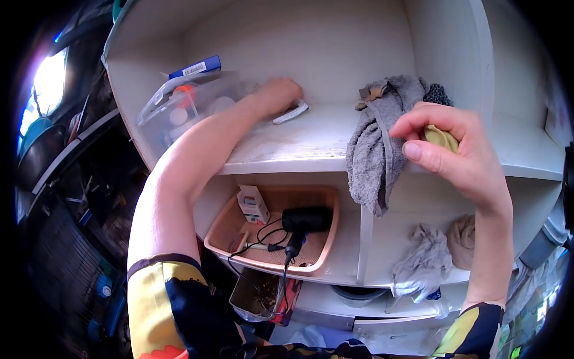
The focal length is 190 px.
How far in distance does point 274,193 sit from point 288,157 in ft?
1.417

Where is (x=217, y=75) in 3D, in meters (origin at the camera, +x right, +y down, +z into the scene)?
(-0.147, -0.218, 0.322)

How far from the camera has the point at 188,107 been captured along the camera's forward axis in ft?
0.894

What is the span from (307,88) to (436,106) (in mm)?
364

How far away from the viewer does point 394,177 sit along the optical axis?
6.39 inches

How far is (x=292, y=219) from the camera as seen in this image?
1.785 feet

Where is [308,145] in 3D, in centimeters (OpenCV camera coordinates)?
(2.8, -4.4, 23.7)

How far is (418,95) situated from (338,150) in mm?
133

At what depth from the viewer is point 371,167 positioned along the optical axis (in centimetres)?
16.4

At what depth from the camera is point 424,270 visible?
1.049 ft

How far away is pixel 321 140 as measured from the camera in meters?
0.242

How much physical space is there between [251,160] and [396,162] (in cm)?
18.0

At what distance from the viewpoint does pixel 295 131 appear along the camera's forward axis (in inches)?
11.62

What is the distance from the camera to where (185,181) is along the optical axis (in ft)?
0.647

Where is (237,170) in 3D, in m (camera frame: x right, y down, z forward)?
(-0.070, -0.013, 0.253)

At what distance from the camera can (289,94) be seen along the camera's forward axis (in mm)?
344

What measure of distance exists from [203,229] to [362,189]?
499 mm
